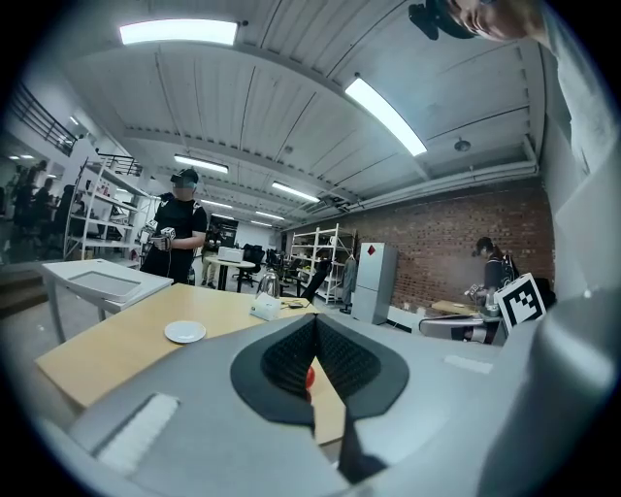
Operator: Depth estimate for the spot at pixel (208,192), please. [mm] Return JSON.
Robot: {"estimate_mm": 4404}
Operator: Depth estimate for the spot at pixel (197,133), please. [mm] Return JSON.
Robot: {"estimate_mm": 1803}
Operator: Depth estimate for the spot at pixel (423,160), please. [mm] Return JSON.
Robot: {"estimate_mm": 1858}
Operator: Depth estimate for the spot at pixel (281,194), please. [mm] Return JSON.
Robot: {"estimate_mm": 4387}
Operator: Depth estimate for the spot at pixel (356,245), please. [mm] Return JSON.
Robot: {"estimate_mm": 3634}
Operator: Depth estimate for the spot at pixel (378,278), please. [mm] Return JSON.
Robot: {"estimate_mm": 2335}
